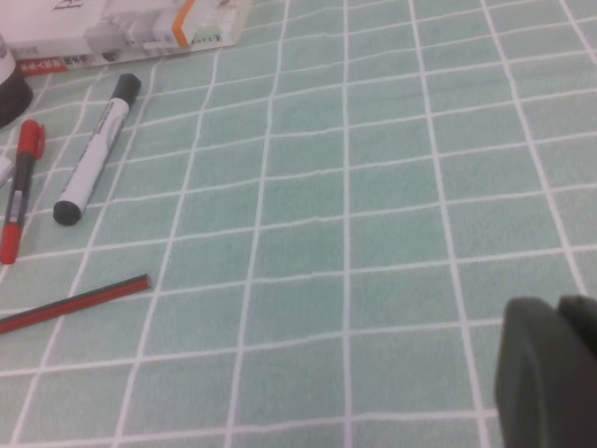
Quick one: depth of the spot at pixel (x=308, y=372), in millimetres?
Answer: about 281 millimetres
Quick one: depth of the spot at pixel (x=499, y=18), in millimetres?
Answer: about 465 millimetres
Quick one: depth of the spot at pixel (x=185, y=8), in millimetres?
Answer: about 509 millimetres
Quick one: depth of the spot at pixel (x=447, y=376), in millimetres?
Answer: about 265 millimetres
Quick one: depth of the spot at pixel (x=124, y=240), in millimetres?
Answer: about 370 millimetres
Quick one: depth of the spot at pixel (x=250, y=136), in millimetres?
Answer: about 423 millimetres
